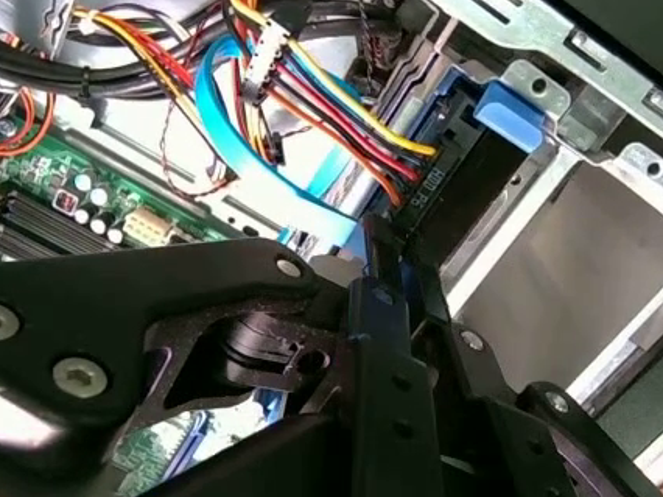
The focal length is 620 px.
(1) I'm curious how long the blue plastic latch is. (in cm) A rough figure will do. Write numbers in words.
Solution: two centimetres
